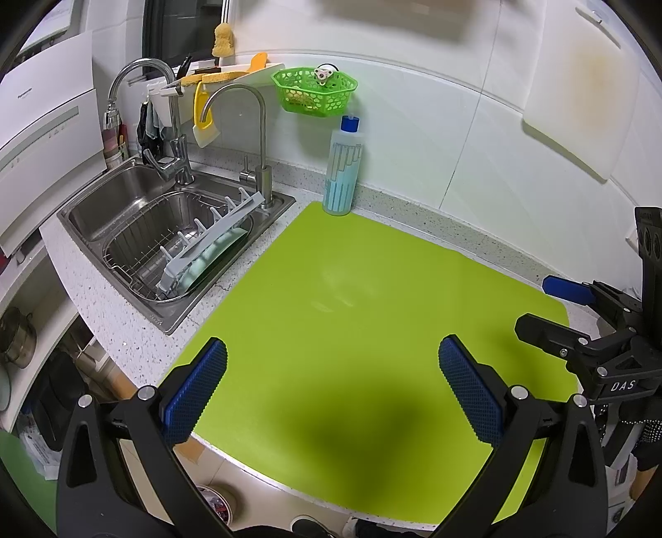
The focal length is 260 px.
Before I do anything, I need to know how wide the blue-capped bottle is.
6.2 centimetres

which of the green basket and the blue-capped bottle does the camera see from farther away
the blue-capped bottle

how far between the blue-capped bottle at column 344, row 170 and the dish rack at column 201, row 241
29.0 centimetres

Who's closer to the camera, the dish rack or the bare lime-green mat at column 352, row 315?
the dish rack

